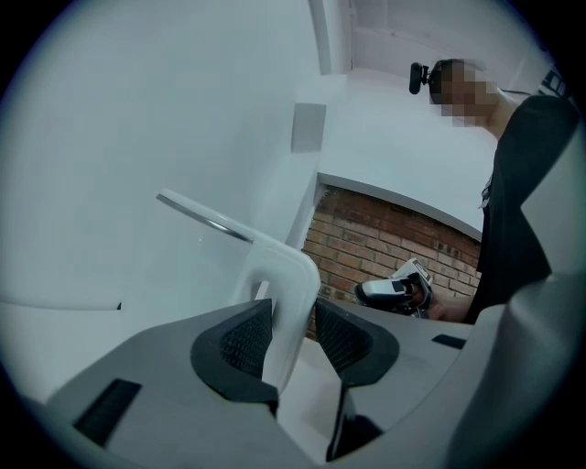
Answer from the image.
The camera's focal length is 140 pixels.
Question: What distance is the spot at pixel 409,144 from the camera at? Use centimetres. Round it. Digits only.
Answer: 53

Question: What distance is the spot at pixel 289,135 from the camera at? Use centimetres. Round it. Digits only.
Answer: 54

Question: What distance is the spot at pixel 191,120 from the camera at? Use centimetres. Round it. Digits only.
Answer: 19

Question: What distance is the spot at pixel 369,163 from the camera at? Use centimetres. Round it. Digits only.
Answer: 56

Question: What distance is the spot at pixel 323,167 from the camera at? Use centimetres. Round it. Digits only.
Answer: 60

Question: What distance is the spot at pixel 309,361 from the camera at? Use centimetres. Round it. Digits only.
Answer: 27

